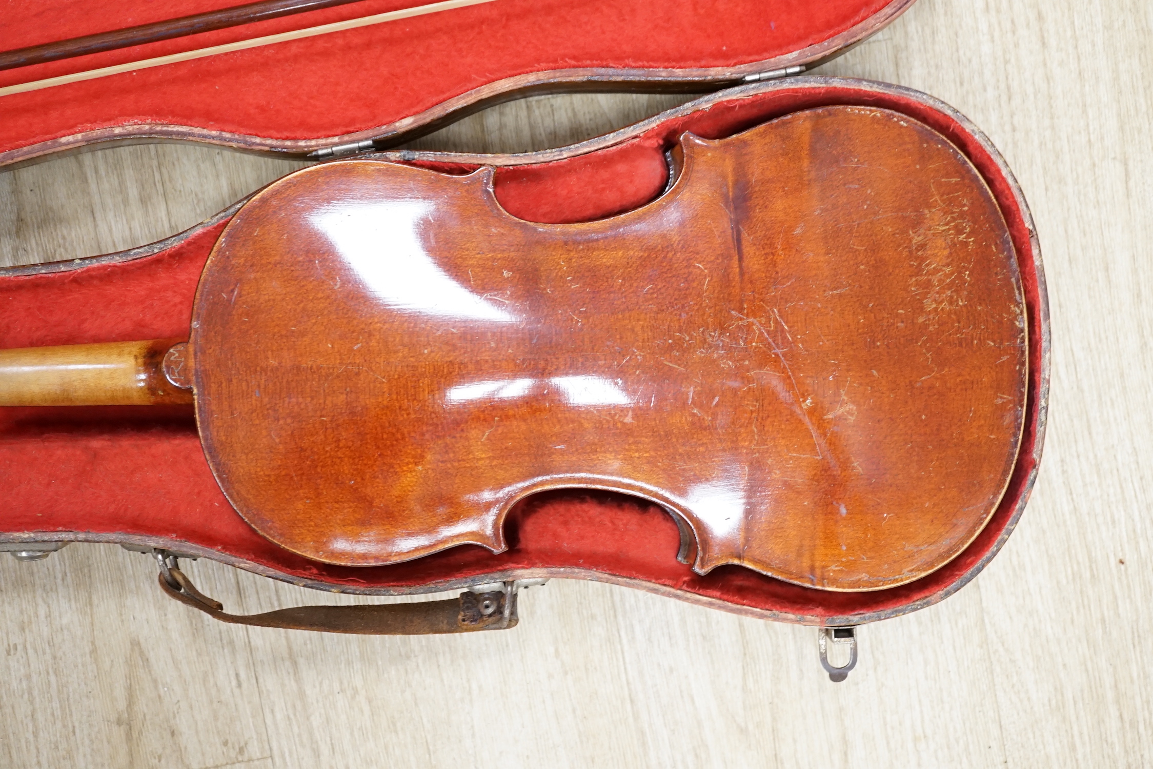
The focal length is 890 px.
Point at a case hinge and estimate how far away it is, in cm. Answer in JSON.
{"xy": [343, 150], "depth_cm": 39.1}
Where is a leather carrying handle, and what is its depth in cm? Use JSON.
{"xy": [363, 614], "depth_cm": 39.7}
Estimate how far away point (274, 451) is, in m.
0.365
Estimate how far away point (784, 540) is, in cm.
36.3
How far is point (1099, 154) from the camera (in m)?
0.428
